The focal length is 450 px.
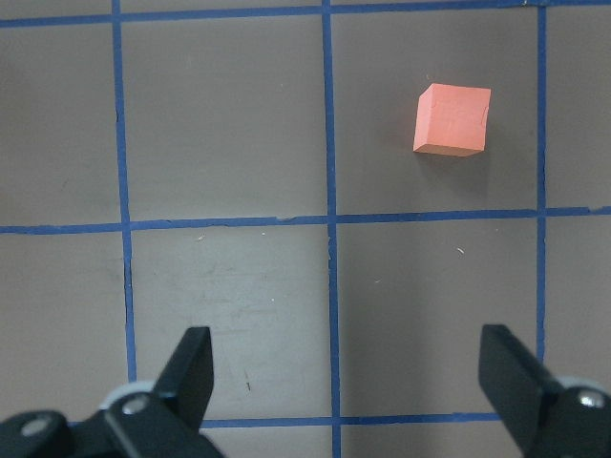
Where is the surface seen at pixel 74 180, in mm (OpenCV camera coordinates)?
(-277, -54, 518)

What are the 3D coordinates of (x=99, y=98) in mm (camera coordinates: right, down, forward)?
(-246, -148, 513)

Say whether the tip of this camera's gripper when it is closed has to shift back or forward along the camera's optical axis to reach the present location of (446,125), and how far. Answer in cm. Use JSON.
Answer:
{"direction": "forward", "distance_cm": 28.9}

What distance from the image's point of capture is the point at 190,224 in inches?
20.46

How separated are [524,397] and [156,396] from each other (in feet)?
0.301

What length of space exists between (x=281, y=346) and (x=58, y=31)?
1.460 ft

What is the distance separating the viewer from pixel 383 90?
0.509 metres

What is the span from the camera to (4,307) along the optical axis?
0.527 metres

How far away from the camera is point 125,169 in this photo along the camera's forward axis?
517 millimetres

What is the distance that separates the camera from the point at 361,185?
51.5 cm

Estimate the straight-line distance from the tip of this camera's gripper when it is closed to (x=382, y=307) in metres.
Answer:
0.374

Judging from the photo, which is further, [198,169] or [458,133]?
[198,169]

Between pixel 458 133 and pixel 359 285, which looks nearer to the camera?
pixel 458 133

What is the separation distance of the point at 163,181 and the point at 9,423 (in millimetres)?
448

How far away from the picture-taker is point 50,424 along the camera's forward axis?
0.303 feet

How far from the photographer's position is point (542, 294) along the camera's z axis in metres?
0.520

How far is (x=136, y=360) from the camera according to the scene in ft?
1.738

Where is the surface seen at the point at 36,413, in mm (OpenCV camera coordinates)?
(-59, 40, 95)

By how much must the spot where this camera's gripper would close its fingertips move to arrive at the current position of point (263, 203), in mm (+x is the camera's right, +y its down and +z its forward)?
(-69, -66, 358)

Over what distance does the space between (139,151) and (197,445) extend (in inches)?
19.24

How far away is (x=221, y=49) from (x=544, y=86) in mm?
369

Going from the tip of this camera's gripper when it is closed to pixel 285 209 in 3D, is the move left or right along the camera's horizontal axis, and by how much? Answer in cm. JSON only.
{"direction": "left", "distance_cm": 4.3}

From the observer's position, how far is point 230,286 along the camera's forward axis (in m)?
0.523

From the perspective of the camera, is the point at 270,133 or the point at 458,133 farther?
the point at 270,133

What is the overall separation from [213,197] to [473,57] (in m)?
0.337
